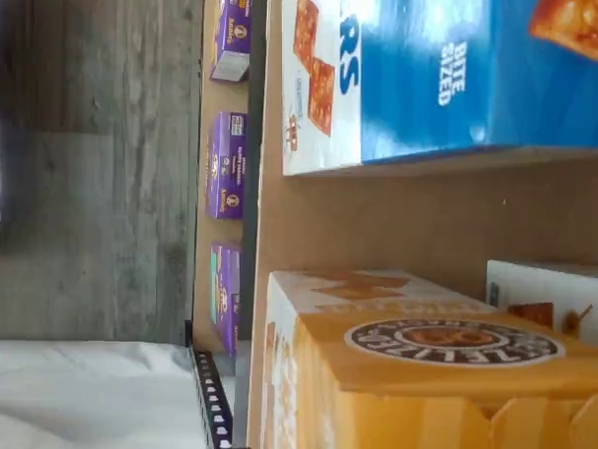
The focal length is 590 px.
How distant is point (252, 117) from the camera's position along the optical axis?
36.4 centimetres

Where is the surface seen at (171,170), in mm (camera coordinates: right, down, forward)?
(-220, -93, 1023)

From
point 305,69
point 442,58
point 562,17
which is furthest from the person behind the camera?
point 305,69

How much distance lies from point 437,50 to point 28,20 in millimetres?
990

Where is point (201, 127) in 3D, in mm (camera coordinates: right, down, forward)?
(-158, -158, 967)

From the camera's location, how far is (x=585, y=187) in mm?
366

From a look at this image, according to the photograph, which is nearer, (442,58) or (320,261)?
(442,58)

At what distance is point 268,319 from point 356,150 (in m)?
0.137

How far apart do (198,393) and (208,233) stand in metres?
0.293

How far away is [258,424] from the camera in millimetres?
322

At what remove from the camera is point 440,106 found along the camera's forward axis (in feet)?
0.455

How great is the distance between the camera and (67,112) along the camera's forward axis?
3.219 ft

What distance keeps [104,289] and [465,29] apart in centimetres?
96.1

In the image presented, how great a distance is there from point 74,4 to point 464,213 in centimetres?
85.9

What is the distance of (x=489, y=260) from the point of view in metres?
0.350

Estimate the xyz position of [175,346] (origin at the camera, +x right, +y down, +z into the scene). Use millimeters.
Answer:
(-209, 206, 1002)

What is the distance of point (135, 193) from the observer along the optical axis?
101.1cm

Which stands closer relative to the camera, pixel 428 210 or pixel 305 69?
pixel 305 69

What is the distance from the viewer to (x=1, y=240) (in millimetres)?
966

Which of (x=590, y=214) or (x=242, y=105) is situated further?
(x=242, y=105)

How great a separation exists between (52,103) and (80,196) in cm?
15.6

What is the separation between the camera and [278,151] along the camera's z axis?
1.061 ft

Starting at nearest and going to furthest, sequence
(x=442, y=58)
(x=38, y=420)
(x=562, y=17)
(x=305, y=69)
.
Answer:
1. (x=562, y=17)
2. (x=442, y=58)
3. (x=305, y=69)
4. (x=38, y=420)
